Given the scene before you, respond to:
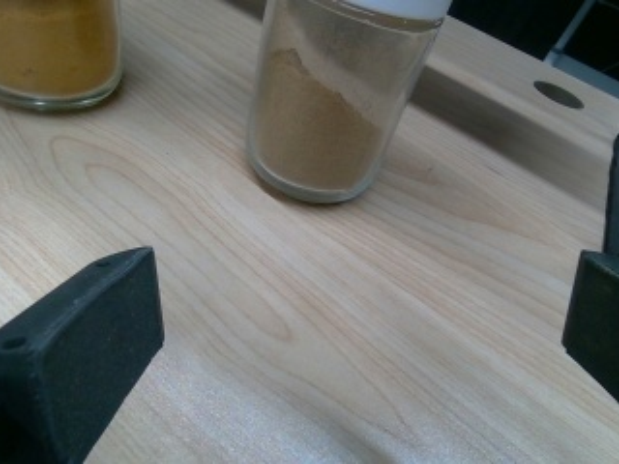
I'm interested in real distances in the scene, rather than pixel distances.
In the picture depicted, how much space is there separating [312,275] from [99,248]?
5.6 centimetres

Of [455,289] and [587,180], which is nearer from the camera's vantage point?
[455,289]

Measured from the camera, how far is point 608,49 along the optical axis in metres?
1.035

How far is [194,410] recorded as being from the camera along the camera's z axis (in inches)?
3.38

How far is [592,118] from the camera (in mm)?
274

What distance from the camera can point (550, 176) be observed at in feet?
0.653

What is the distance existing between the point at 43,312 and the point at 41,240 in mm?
63

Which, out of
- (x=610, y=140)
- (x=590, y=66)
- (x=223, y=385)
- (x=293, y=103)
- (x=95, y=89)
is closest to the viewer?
(x=223, y=385)

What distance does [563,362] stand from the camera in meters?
0.119

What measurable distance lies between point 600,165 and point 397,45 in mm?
185

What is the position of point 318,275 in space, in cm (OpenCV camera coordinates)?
(0.3, 1.2, 11.9)

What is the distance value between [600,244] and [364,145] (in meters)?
0.116

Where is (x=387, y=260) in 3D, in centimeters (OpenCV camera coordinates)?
(2.5, 0.9, 13.1)

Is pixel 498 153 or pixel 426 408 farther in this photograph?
pixel 498 153

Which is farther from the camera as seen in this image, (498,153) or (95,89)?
(498,153)

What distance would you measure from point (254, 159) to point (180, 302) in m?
0.056

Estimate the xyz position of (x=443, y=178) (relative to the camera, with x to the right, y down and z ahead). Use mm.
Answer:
(56, -22, 173)

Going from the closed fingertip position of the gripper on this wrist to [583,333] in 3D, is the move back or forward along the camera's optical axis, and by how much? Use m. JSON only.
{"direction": "back", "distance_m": 0.044}

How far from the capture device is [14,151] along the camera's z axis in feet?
0.407

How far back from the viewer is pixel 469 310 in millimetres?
124

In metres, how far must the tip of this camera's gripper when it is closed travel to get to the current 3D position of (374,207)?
0.040

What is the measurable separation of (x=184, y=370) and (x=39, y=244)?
0.049 meters

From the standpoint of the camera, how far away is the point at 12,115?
0.443 ft

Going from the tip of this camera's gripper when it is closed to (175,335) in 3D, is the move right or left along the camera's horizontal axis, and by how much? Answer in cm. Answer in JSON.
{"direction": "left", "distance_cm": 4.3}

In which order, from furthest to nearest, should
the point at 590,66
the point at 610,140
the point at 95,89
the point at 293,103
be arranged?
the point at 590,66 → the point at 610,140 → the point at 95,89 → the point at 293,103

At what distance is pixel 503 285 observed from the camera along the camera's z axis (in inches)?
5.35

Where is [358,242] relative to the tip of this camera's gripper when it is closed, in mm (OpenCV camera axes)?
(3, -3, 21)
